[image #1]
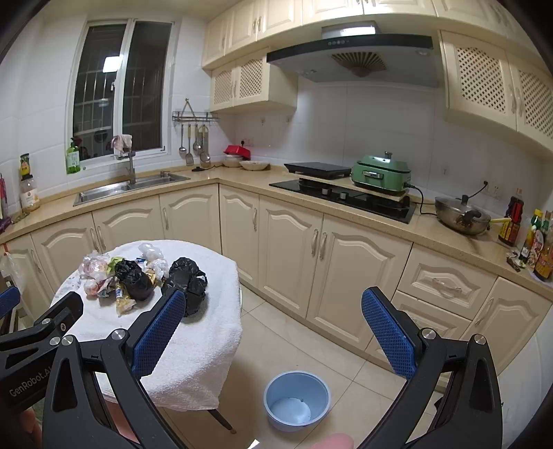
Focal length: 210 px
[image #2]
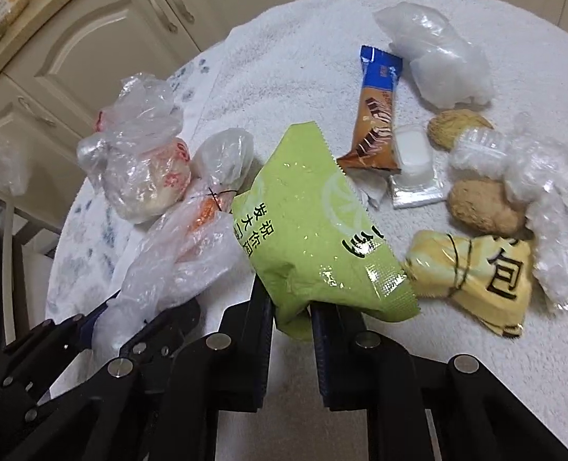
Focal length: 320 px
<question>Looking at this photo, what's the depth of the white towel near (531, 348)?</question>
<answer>about 11 centimetres</answer>
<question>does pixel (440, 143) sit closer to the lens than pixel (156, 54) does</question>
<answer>yes</answer>
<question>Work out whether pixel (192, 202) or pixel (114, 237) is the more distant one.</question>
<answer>pixel (114, 237)</answer>
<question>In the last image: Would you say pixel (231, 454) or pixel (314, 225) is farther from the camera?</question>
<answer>pixel (231, 454)</answer>
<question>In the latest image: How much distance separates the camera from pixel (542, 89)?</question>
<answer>about 14 centimetres</answer>
